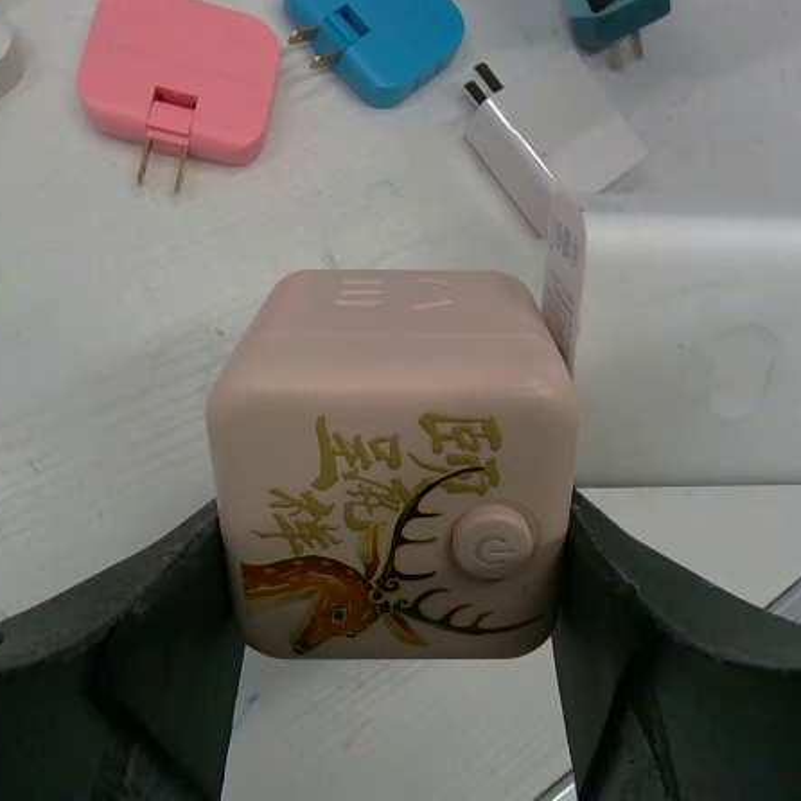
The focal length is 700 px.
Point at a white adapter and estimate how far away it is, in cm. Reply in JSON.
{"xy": [546, 132], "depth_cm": 27.4}
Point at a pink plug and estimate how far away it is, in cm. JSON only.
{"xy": [178, 69], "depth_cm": 24.7}
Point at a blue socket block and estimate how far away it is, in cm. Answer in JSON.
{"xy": [642, 11], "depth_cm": 30.5}
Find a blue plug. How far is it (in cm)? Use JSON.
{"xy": [379, 20], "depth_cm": 27.5}
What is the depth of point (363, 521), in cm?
10.6
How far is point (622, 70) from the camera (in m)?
0.327
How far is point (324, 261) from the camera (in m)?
0.265
